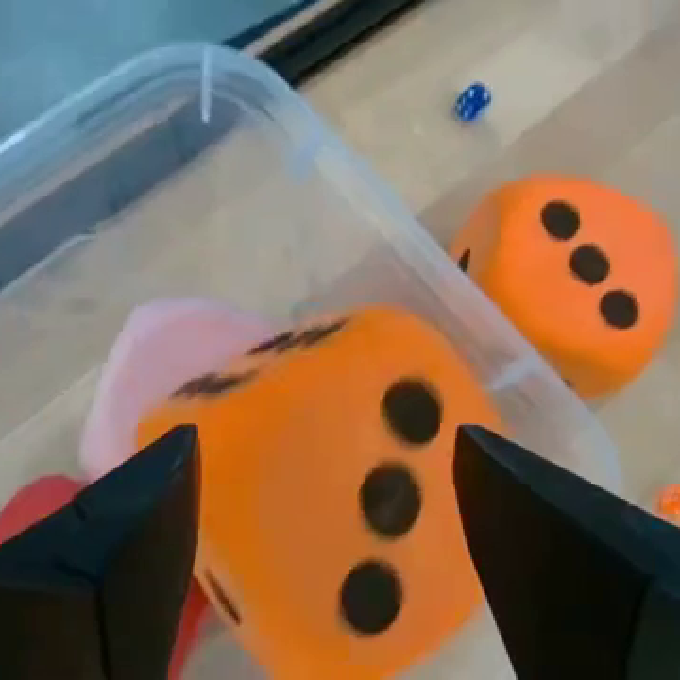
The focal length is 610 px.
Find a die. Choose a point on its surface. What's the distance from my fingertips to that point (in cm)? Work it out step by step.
Where the fingertips would meet: pixel (320, 453), depth ~ 11.0 cm
Die: pixel (563, 246), depth ~ 25.0 cm
Forward = object depth - fingertip depth = 25.0 - 11.0 = 14.0 cm
Right of the fingertips ~ 11.3 cm
Down from the fingertips ~ -6.0 cm
Total distance = sqrt(forward**2 + right**2 + down**2) = sqrt(14.0**2 + 11.3**2 + (-6.0)**2) = 19.0 cm
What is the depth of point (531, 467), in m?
0.087
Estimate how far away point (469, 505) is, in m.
0.099
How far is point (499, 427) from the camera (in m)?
0.156
